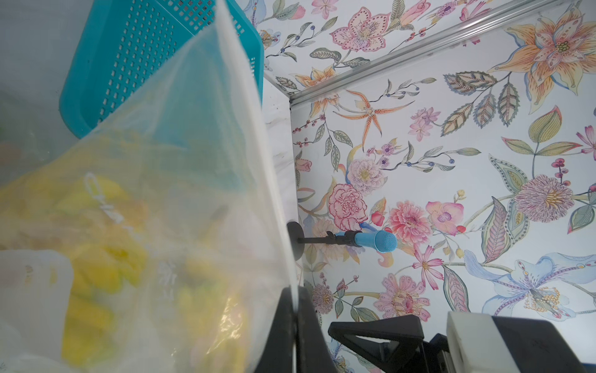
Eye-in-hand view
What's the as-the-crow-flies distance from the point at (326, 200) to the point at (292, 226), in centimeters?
It comes to 17.2 cm.
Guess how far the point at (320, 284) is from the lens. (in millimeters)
That's 742 mm.
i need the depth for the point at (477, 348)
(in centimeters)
That's 10.5 cm.
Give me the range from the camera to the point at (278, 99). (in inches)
Somewhere near 28.0 in.
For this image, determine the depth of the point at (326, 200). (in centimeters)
Roughly 76.2 cm from the viewpoint.
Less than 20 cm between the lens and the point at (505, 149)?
no
